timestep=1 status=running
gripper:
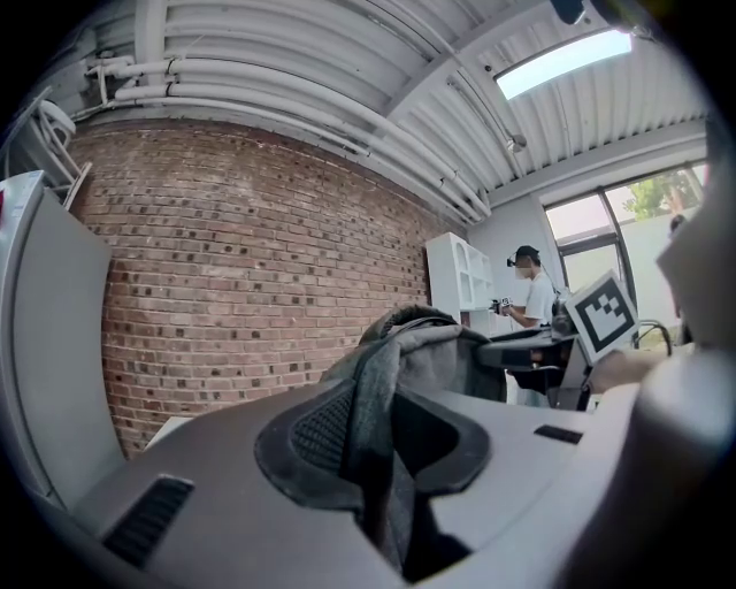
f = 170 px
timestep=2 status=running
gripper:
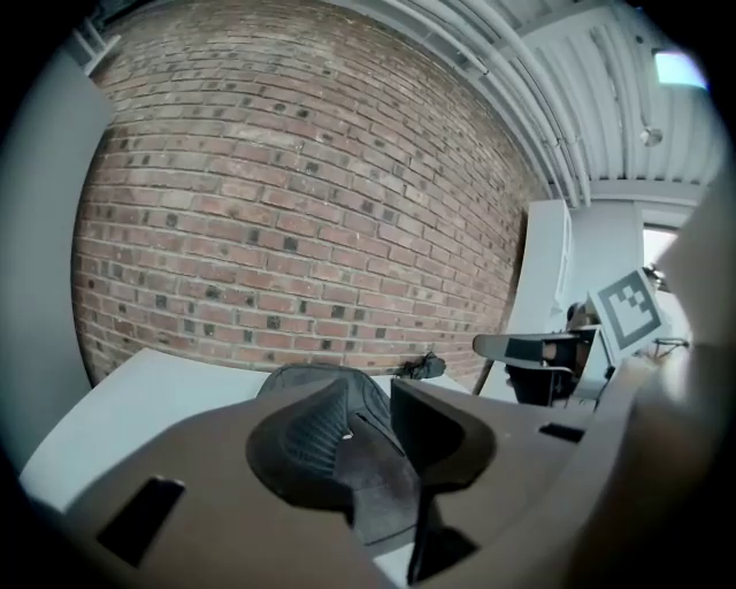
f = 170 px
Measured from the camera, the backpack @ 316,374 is 435 mm away.
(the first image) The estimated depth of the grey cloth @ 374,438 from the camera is 84 mm.
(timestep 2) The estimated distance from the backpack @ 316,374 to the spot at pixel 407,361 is 446 mm.
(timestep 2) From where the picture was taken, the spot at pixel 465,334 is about 888 mm away.
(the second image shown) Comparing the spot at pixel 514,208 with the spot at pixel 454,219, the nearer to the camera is the spot at pixel 454,219.
